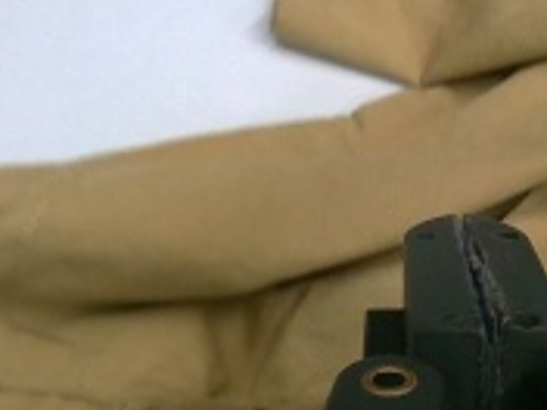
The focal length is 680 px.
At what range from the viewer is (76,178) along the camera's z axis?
18.5cm

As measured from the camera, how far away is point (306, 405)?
0.577 ft

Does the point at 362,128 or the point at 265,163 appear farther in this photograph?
the point at 362,128

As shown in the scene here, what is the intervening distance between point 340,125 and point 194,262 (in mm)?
89

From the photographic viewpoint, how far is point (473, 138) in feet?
0.711

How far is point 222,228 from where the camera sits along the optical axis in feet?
0.594

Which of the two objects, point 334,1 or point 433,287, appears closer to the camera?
point 433,287

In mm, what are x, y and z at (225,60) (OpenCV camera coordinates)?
(-17, -56, 273)

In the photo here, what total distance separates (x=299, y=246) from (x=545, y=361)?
11.1 cm

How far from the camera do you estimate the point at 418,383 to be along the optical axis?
6.9cm

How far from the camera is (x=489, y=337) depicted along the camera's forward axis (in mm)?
77

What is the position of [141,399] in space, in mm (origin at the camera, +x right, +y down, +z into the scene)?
(-33, 50, 179)

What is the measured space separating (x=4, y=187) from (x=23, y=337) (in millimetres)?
40

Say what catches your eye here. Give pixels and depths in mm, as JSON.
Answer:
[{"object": "tan shorts", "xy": [256, 243], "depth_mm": 182}]

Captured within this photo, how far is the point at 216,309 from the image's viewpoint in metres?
0.193

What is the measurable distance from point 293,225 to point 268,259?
0.012 meters

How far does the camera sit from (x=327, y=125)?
240 mm

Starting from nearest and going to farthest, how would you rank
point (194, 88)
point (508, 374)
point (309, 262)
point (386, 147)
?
point (508, 374) < point (309, 262) < point (386, 147) < point (194, 88)
